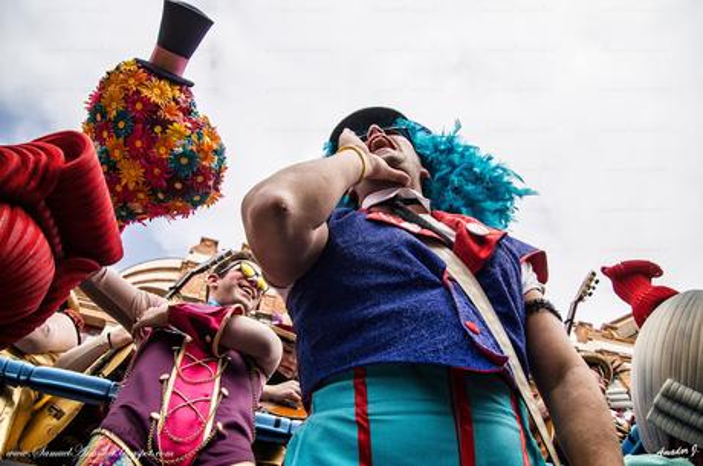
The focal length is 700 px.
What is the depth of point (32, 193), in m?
1.006
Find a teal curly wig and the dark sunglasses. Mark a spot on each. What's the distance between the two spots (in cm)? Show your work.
Teal curly wig: pixel (462, 177), depth ≈ 178.3 cm
Dark sunglasses: pixel (390, 133), depth ≈ 163.9 cm
Difference in the image plane ≈ 21.3 cm
Depth difference = 178.3 - 163.9 = 14.4 cm
Distance = sqrt(difference in the image plane^2 + depth difference^2) = sqrt(21.3^2 + 14.4^2) = 25.7 cm
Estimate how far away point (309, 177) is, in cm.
114.4
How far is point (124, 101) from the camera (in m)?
1.944
